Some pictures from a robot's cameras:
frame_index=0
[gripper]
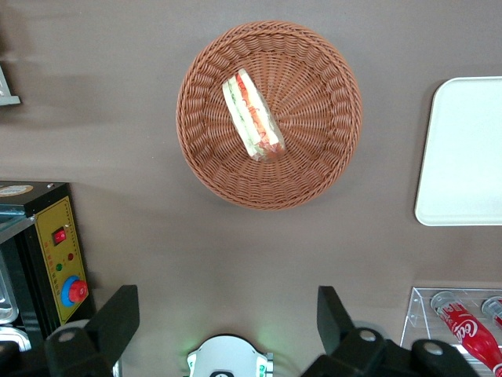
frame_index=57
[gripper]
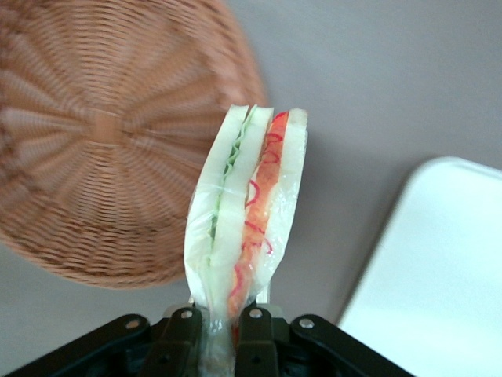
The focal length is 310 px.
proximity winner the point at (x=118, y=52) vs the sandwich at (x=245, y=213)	the sandwich at (x=245, y=213)
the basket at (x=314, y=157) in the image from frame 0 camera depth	54.0 cm
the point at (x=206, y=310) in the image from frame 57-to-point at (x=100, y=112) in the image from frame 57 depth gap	15.1 cm
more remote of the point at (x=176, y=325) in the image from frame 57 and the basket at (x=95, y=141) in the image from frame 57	the basket at (x=95, y=141) in the image from frame 57
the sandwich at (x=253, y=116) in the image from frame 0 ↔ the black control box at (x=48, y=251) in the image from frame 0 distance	41.6 cm
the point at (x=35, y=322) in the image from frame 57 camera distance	38.3 cm
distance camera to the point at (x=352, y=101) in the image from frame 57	26.7 cm
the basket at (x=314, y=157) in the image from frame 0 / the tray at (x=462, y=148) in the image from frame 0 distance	26.2 cm
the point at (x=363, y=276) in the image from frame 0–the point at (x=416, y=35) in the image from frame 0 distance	45.2 cm
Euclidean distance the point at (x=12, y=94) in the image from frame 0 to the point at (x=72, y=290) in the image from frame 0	37.1 cm
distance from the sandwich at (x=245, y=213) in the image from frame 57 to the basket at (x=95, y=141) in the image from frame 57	21.5 cm
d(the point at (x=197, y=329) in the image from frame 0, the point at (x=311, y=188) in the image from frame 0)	42.9 cm
